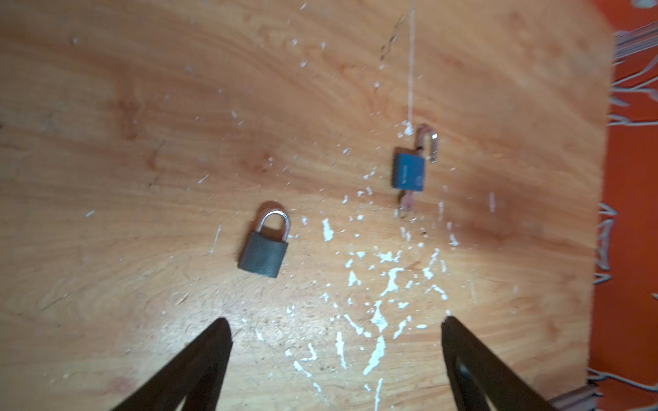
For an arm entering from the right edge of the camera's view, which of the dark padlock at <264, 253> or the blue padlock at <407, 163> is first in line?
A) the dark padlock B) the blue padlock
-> B
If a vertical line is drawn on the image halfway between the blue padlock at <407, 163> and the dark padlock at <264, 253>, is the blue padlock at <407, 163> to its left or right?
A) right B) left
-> A
